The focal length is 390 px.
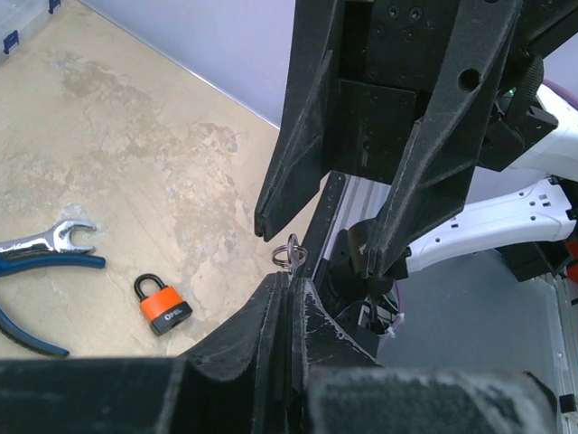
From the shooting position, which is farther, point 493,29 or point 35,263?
point 35,263

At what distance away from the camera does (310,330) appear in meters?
0.090

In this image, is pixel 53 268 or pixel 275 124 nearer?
pixel 53 268

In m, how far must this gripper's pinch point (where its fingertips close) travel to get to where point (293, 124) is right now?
0.063

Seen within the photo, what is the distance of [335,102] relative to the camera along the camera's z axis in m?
0.187

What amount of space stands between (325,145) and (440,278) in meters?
0.593

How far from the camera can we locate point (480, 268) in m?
0.768

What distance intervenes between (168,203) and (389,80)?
0.425 m

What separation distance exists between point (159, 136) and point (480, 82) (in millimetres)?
540

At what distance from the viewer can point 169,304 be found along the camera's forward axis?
451 millimetres

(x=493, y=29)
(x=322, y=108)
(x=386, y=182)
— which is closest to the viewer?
(x=493, y=29)

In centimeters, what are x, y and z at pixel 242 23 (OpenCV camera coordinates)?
(-7.8, -32.8, 66.5)

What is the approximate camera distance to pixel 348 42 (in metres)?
0.182

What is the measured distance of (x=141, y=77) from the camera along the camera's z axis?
648 mm

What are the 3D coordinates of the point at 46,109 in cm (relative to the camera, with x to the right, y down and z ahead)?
(-32.7, -14.5, 54.1)

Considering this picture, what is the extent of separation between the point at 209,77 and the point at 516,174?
24.01 inches

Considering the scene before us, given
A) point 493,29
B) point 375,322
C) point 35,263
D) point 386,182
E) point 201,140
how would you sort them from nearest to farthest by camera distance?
point 493,29
point 386,182
point 35,263
point 375,322
point 201,140

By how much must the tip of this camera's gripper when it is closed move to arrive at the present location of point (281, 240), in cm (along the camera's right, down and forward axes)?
(-1.2, 1.0, 44.7)

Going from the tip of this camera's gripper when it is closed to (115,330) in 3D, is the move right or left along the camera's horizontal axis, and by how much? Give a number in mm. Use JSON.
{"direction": "left", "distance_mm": 191}

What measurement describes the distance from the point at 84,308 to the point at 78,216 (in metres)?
0.117

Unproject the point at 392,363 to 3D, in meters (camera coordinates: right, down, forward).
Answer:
(0.152, 0.214, 0.558)

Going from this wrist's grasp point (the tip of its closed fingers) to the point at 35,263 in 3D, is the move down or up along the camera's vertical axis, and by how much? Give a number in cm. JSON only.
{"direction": "down", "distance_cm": 2.4}

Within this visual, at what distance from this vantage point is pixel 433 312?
647 millimetres

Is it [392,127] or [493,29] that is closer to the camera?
[493,29]

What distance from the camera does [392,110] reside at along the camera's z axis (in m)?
0.183

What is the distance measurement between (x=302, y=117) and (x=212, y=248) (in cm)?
40.6

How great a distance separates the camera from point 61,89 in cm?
56.8
